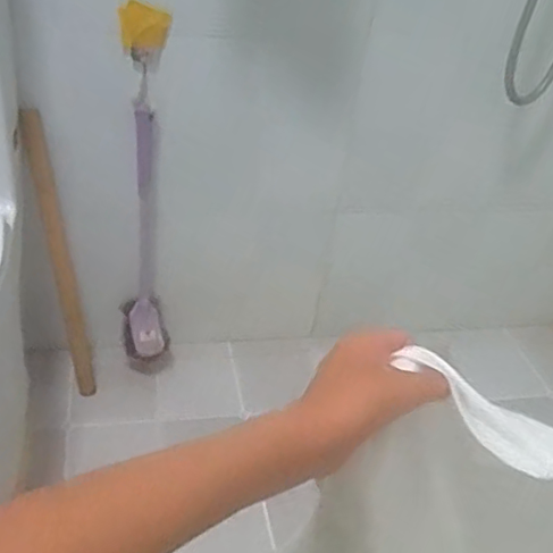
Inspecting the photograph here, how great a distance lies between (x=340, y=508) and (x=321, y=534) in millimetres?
22

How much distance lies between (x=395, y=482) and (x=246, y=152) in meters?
0.74

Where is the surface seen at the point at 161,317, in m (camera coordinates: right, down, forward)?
(-0.205, 0.073, 1.166)

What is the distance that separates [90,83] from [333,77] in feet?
1.22

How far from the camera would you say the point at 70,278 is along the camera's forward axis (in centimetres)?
108.4

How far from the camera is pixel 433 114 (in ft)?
3.65

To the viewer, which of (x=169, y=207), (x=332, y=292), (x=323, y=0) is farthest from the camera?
(x=332, y=292)

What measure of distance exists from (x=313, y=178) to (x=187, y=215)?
22.1 centimetres

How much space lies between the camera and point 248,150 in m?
1.08

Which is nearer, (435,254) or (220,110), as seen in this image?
(220,110)

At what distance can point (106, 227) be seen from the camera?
112.2cm

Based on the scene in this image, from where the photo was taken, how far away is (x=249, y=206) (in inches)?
44.51

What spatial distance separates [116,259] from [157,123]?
27.5 cm

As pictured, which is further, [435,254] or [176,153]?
[435,254]

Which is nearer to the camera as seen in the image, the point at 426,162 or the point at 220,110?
the point at 220,110

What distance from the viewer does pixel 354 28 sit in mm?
990

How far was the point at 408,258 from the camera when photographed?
125.4 cm

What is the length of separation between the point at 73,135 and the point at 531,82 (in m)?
0.73

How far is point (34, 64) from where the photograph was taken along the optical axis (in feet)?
3.02

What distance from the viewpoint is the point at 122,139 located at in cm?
106.8

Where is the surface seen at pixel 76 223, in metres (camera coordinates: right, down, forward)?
(-0.335, -0.089, 1.088)

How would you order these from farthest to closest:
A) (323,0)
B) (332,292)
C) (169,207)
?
(332,292), (169,207), (323,0)

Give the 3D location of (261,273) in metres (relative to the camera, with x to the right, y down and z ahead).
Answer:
(-0.028, -0.006, 1.190)
